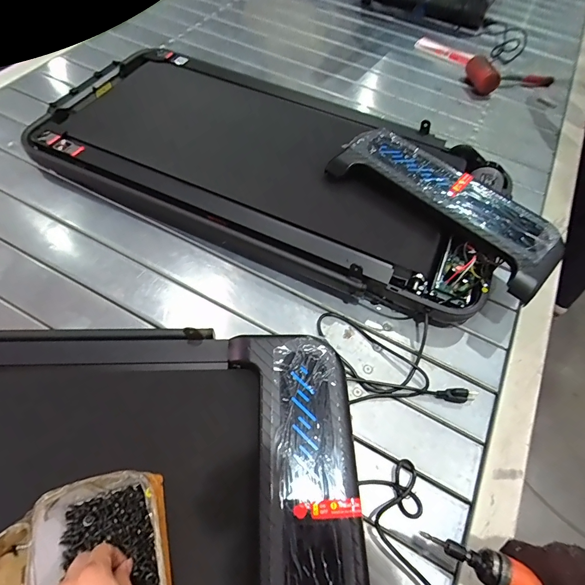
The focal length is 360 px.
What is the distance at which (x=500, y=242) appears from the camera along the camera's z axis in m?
0.712

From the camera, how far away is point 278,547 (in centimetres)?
44.0

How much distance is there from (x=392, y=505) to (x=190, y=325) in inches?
18.79

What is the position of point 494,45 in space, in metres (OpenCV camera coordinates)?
(0.815, -0.994, 1.456)

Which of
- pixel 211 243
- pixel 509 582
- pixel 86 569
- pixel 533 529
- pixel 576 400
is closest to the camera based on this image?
pixel 86 569

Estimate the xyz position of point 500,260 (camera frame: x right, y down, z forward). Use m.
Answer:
(0.432, -0.066, 0.749)

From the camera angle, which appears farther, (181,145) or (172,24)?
(172,24)

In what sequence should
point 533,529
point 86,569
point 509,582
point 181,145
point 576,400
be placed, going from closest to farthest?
point 86,569, point 509,582, point 181,145, point 533,529, point 576,400

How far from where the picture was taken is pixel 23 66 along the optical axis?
3.901ft

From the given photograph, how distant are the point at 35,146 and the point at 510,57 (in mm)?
1718

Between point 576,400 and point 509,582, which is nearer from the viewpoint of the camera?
point 509,582

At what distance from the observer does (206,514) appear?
497 millimetres

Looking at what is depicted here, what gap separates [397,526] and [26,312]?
30.48 inches

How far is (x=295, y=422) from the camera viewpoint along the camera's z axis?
20.45 inches

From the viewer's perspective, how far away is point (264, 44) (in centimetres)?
142.8

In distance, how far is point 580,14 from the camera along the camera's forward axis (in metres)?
1.431

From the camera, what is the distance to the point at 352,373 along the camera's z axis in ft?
2.247

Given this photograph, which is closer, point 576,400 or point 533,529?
point 533,529

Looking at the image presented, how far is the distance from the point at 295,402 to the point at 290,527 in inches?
6.15

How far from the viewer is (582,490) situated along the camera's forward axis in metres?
1.297

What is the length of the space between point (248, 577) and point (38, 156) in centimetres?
101.5

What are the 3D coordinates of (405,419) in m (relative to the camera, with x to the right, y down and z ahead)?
(0.202, 0.226, 0.645)

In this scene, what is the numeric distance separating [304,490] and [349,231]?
61.1 cm
